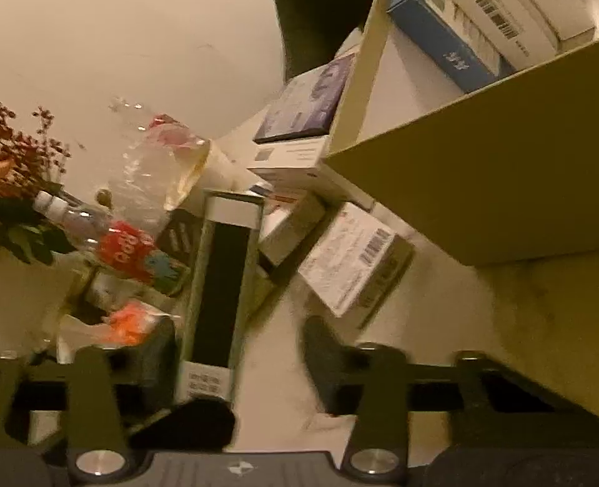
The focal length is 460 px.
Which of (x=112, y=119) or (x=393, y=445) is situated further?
(x=112, y=119)

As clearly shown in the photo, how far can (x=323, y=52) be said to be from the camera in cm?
104.9

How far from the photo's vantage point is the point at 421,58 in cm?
26.5

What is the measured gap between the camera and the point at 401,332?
279 mm

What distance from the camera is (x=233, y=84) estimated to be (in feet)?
3.311

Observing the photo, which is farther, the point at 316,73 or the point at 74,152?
the point at 74,152

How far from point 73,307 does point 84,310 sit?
0.062ft

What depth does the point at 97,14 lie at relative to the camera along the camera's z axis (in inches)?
32.88

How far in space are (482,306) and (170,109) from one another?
822 mm

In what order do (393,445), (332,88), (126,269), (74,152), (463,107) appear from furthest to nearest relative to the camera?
1. (74,152)
2. (126,269)
3. (332,88)
4. (463,107)
5. (393,445)

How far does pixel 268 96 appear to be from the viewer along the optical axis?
3.483ft

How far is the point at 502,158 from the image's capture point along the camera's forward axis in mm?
163

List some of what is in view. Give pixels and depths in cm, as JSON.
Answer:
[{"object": "bottle", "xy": [123, 246], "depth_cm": 55.5}, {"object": "cardboard box", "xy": [548, 172], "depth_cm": 15.9}]

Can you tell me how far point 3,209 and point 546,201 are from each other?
674 millimetres

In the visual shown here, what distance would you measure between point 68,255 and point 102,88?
14.05 inches

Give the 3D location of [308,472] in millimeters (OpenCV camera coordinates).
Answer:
(2, 31, 58)

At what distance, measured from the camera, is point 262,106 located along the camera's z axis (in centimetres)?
104.5

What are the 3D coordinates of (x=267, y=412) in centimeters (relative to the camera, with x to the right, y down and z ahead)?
(-2.2, 12.8, 34.1)
